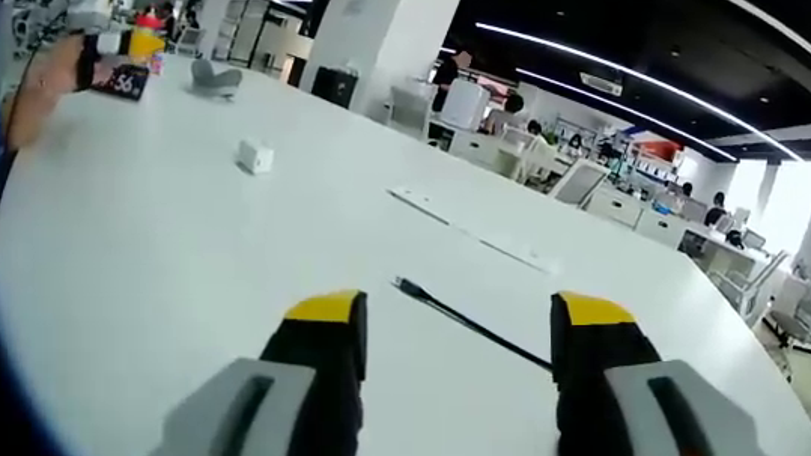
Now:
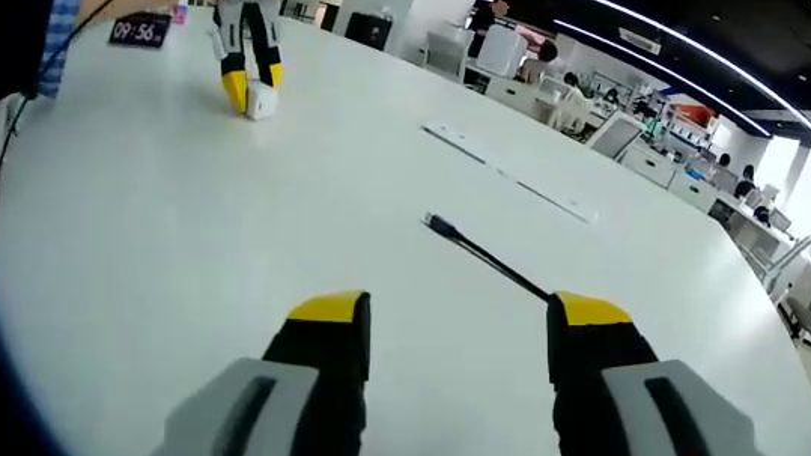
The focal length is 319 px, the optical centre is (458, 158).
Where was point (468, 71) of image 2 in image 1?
[432, 126]
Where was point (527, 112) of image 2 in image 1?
[490, 165]
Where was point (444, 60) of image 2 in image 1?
[408, 116]
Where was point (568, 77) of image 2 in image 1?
[531, 126]
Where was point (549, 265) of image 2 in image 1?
[513, 318]
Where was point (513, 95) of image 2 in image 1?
[477, 148]
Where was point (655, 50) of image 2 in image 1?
[616, 91]
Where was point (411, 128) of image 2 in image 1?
[376, 192]
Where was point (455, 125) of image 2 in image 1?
[419, 187]
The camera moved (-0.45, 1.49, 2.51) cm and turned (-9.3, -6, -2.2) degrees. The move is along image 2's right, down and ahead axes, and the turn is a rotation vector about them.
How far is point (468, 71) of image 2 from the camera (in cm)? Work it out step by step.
Same point in image 1: (432, 126)
Lens distortion: small
With the camera's turn undone = (432, 126) rotated by (9.3, 6, 2.2) degrees = (468, 72)
Shift in y = 72 − 71 = 1 px, too small to triangulate
Estimated depth ≈ 274.4 cm
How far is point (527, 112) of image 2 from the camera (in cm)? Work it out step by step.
Same point in image 1: (490, 165)
Lens distortion: small
With the camera's turn undone = (490, 165) rotated by (9.3, 6, 2.2) degrees = (525, 114)
Shift in x = 525 − 527 = -2 px, too small to triangulate
Estimated depth ≈ 250.6 cm
